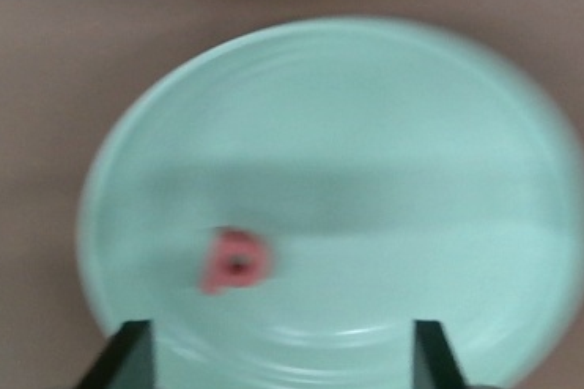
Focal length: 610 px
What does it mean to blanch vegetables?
Boil briefly, then cool in ice water
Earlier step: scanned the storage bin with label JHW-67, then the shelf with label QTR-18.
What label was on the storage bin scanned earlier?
The storage bin's label was JHW-67.
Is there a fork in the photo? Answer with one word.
No
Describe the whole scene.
A round, pale green plate sits on a brownish surface, with a small reddish-pink piece shaped like a letter lying on it. Two dark gripper fingers reach in from the bottom edge. The picture is somewhat blurry.
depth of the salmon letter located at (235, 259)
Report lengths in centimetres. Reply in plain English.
The depth of the salmon letter located at (235, 259) is 25.9 centimeters.
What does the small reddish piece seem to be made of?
Probably plastic or foam
